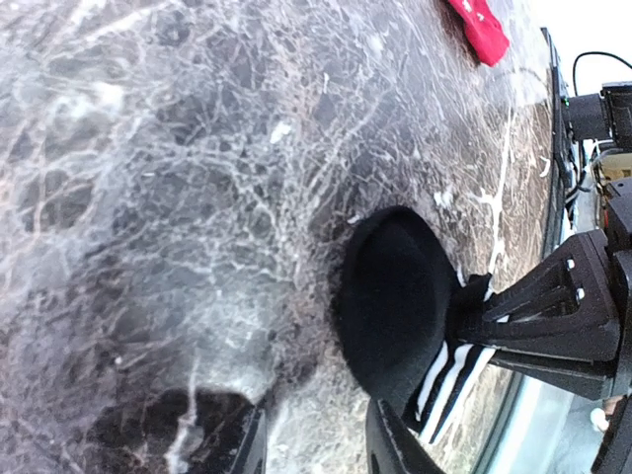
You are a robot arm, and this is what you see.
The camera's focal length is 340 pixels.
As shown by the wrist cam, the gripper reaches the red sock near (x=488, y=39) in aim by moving up.
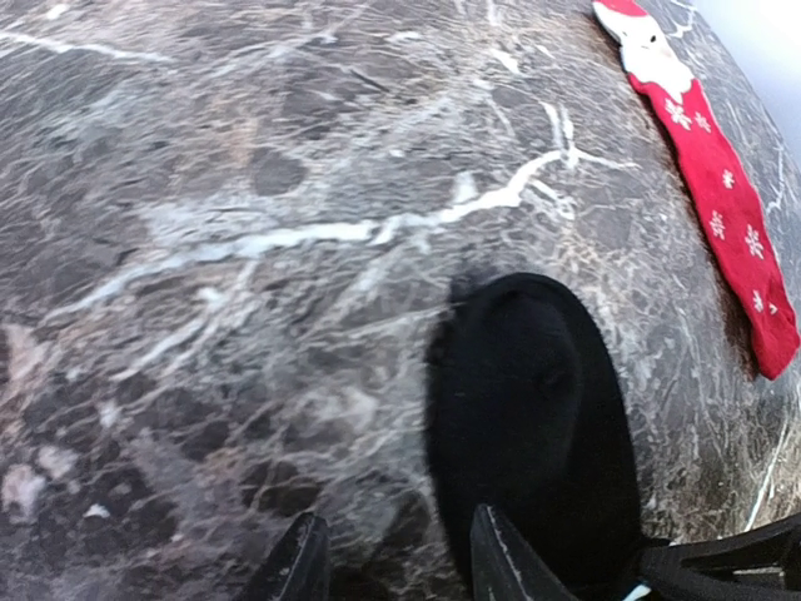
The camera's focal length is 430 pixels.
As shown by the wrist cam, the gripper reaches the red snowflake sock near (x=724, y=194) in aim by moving up.
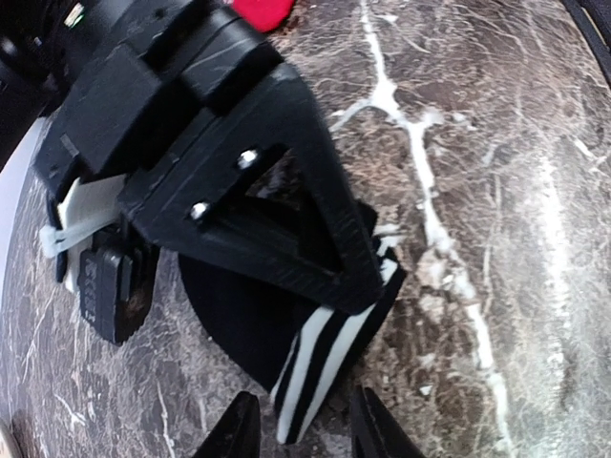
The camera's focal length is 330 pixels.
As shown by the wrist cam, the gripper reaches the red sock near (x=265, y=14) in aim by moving up.
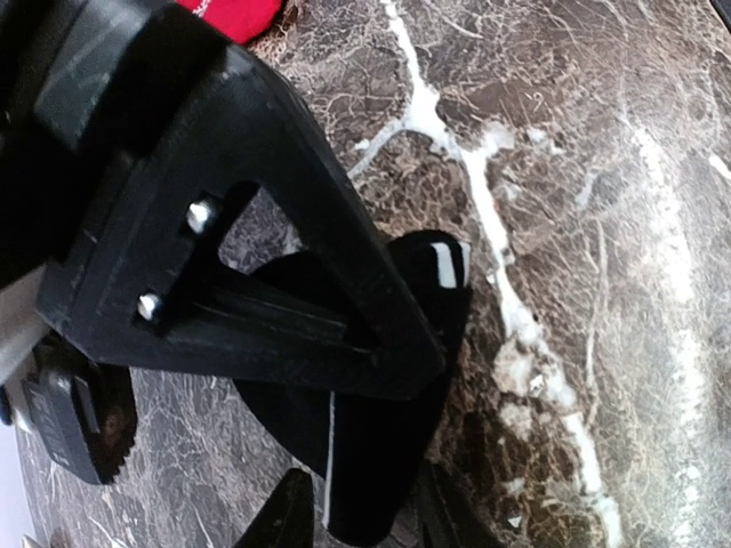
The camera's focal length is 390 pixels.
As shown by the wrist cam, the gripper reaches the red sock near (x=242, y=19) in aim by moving up.
